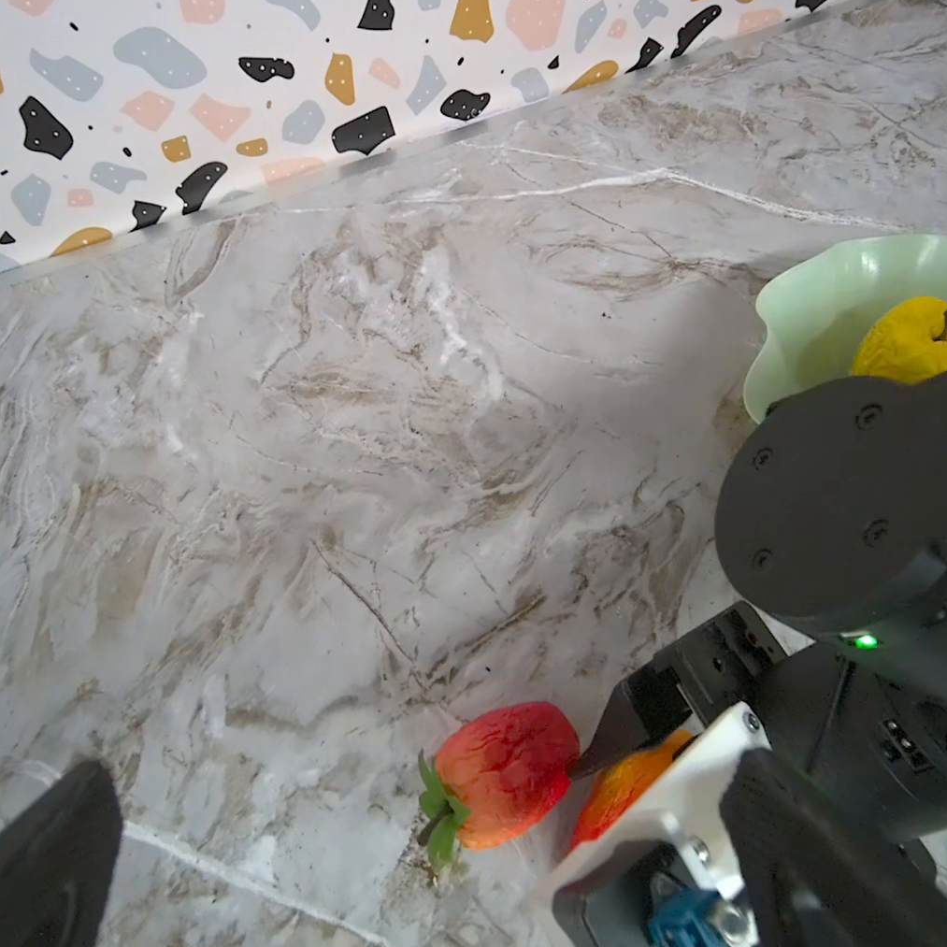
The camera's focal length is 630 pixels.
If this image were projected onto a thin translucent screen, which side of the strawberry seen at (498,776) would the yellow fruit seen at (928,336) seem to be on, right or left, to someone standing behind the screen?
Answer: left
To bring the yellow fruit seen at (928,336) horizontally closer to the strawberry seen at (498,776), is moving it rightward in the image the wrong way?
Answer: yes
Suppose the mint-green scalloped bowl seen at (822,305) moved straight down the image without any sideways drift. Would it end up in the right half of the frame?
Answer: yes
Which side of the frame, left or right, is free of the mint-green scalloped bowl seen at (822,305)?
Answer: left
